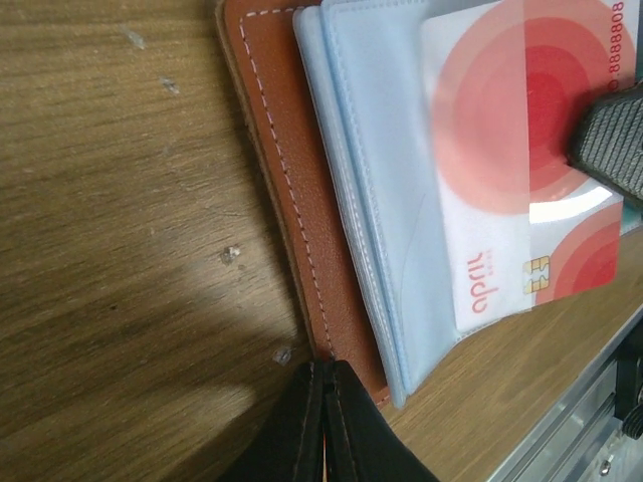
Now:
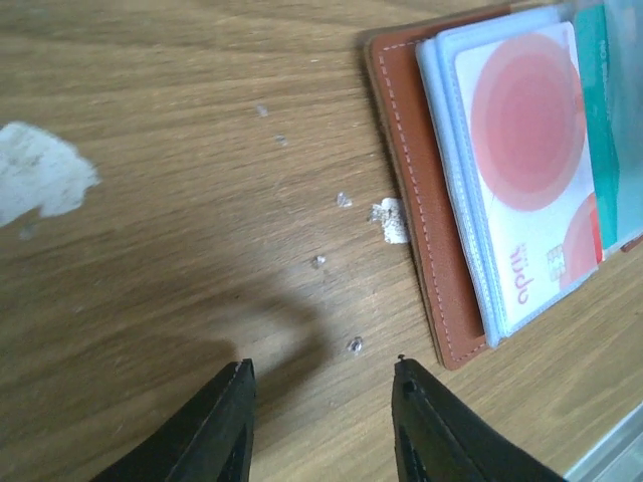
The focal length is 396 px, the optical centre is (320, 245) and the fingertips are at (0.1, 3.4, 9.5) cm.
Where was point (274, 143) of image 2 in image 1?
[160, 89]
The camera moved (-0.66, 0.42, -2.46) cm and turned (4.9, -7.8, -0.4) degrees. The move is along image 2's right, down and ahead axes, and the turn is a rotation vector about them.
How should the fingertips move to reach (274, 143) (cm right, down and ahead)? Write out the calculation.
Match in image 1: (160, 89)
Lens distortion: small
Corrected for the turn = (160, 89) rotated by (-4.9, 7.8, 0.4) degrees = (224, 132)
Parallax in x = 224 − 274 = -50 px
Pixels from centre = 224 − 320 = -96 px
Depth = (focal length × move right − pixels from centre × move ahead) / parallax = (396 × (-0.66) − (-96) × (-2.46)) / (-50) = (-261.36 − 236.16) / (-50) = -497.52 / (-50) = 10.0 cm
Right of the camera = (x − centre x) × depth / focal length = (274 − 320) × 10.0 / 396 = -1.2 cm
Down from the camera = (y − centre y) × depth / focal length = (143 − 245) × 10.0 / 396 = -2.6 cm
Offset = (right, down, depth) − fingertips = (-1.2, -2.6, 10.0) − (0.1, 3.4, 9.5) = (-1.3, -6.0, 0.5) cm
Would the fingertips close on that exact spot? no
